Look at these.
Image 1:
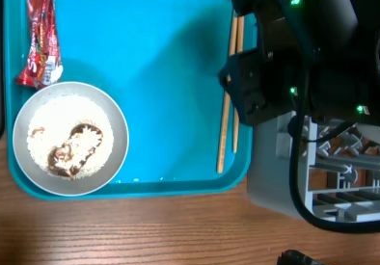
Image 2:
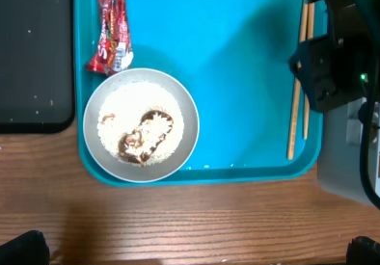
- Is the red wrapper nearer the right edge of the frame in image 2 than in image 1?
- Yes
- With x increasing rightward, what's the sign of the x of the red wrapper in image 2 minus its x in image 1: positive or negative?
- Positive
